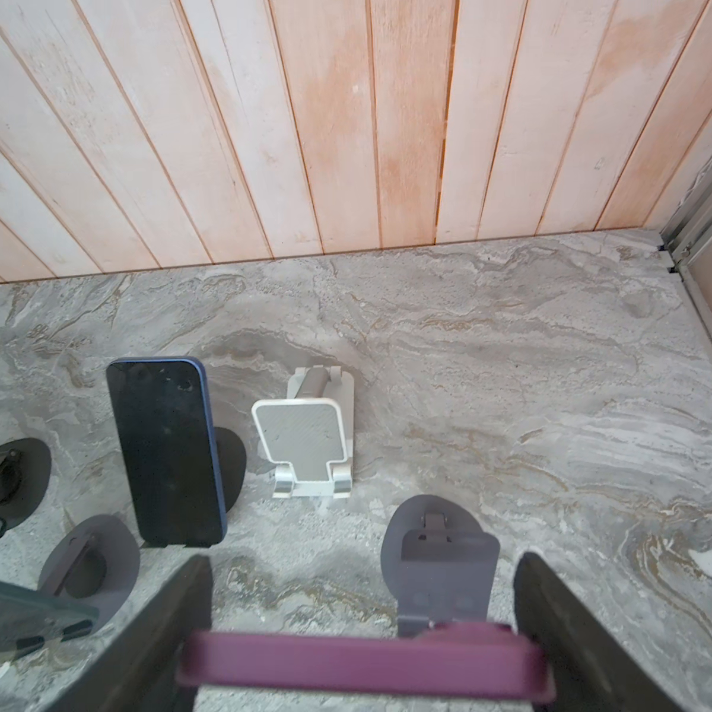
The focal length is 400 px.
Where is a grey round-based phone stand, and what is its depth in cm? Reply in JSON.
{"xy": [6, 488], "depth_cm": 37.2}
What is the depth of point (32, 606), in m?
0.238
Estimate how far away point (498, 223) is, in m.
0.460
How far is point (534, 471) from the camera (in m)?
0.342
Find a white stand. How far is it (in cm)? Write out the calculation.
Position in the image: (303, 423)
Edges: (258, 431), (352, 431)
Apparent size = 352 − 258 = 94 px
True size ≈ 7.2 cm
Depth = focal length × true size / apparent size = 400 × 7.2 / 94 = 30.6 cm
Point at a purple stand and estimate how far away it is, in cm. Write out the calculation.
Position in the image: (477, 661)
Edges: (183, 647), (548, 664)
Apparent size = √((548 − 183)² + (664 − 647)²) = 365 px
True size ≈ 7.0 cm
Depth = focal length × true size / apparent size = 400 × 7.0 / 365 = 7.7 cm
